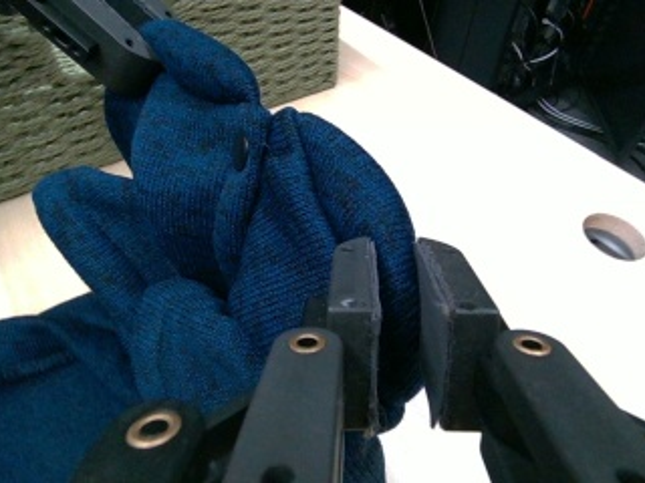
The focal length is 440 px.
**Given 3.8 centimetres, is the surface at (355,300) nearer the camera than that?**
No

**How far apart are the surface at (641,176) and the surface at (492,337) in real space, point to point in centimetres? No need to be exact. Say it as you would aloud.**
One hundred eighty-seven centimetres

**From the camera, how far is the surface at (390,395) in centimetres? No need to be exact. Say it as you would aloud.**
Nine centimetres

